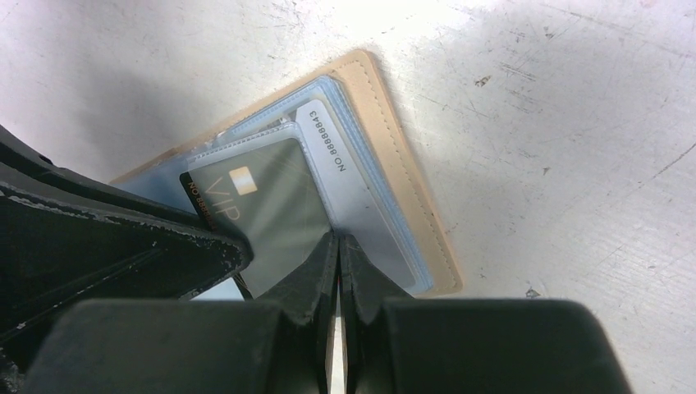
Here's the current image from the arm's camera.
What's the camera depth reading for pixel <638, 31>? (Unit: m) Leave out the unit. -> 0.103
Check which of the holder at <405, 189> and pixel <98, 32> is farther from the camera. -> pixel <98, 32>
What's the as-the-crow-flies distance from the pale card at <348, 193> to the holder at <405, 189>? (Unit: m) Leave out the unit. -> 0.022
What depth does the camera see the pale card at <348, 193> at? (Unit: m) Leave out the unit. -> 0.141
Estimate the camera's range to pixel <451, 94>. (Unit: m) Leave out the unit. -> 0.125
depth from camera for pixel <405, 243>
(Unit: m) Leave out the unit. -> 0.143
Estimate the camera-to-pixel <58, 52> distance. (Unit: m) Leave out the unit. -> 0.172
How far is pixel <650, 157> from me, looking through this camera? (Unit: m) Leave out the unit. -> 0.113
